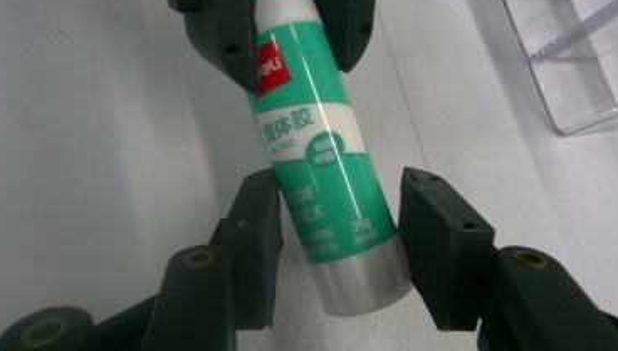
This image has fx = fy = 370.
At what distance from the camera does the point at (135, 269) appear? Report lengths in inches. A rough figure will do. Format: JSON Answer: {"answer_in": 4}
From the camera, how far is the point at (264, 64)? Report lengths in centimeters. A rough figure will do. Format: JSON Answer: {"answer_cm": 9}
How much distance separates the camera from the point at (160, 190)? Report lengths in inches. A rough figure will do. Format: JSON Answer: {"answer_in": 5}
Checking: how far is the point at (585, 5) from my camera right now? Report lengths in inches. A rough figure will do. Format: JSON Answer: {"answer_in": 9}
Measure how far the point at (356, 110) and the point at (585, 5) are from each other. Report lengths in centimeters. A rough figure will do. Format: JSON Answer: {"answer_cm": 18}
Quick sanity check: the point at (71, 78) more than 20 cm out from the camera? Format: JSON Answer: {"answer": false}
